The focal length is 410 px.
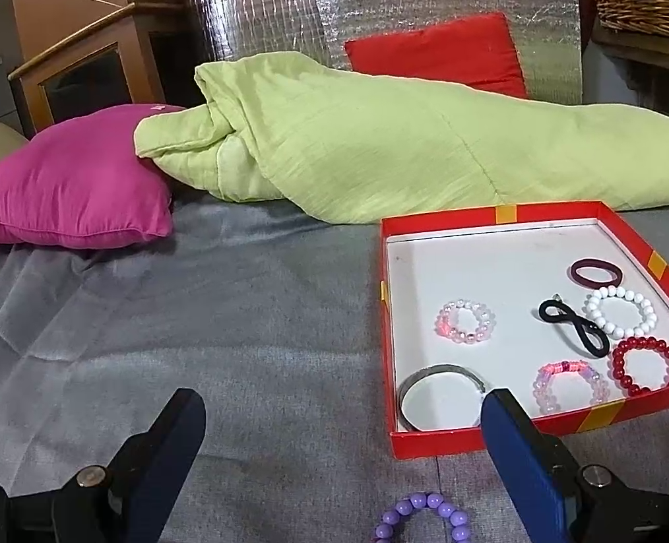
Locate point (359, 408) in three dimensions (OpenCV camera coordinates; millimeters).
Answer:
(18, 98, 277)

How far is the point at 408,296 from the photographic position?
36.2 centimetres

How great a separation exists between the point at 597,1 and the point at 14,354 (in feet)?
4.196

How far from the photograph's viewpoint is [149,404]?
0.306m

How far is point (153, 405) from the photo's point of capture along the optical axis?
12.02 inches

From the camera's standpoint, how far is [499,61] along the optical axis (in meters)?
0.822

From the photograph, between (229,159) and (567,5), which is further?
(567,5)

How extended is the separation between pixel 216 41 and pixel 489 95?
31.19 inches

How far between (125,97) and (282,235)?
0.661 meters

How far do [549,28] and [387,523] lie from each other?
3.656ft

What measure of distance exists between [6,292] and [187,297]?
329 mm

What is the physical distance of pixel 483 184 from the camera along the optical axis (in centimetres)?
45.7

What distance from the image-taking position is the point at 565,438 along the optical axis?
21.1 cm

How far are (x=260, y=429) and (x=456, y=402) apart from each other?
0.459ft

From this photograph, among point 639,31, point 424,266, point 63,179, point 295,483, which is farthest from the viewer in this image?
point 639,31

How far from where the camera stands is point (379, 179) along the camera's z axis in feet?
1.559

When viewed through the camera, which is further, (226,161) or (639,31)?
(639,31)

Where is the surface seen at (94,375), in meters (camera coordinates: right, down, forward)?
(-0.244, 0.103, 0.349)

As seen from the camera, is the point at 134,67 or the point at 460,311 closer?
the point at 460,311

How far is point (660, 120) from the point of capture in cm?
42.1

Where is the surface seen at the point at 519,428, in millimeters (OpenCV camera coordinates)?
(45, 38, 85)

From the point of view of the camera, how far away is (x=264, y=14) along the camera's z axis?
888 millimetres

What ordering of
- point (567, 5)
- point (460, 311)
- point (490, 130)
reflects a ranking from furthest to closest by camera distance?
1. point (567, 5)
2. point (490, 130)
3. point (460, 311)
